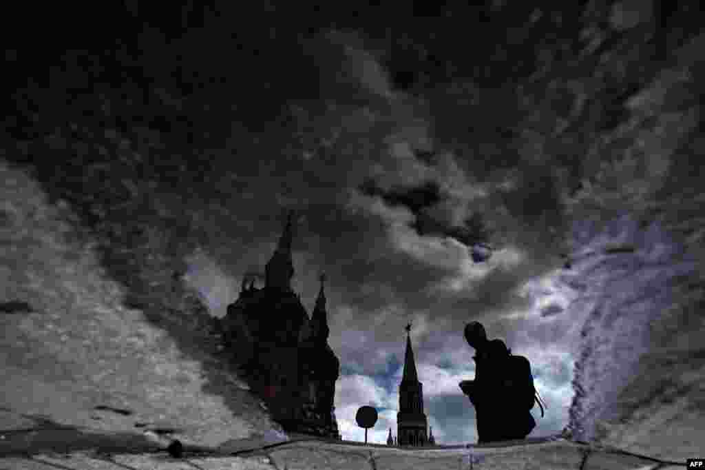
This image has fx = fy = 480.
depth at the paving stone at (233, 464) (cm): 93.6
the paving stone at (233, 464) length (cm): 18.0
